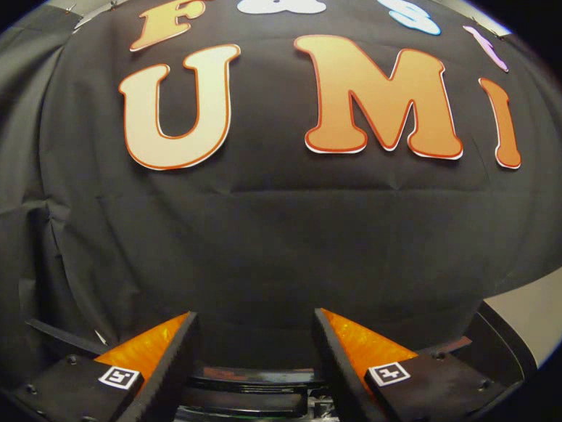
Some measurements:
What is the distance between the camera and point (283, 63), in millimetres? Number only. 417
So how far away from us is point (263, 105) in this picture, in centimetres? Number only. 43.5
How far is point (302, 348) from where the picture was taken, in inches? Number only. 20.8
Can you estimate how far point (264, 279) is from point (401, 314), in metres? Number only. 0.368
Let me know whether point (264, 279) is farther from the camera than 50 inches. no
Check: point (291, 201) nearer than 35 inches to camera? yes
